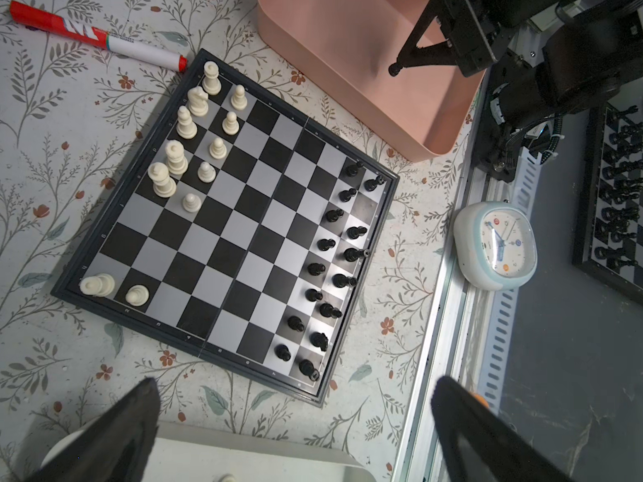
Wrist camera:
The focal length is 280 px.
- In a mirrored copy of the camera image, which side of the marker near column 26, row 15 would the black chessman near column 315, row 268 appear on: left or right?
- Left
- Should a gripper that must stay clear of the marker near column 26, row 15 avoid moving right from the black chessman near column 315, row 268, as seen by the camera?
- No
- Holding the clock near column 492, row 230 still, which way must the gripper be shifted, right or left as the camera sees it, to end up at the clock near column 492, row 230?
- Right
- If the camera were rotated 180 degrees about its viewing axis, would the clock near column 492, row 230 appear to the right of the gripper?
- No
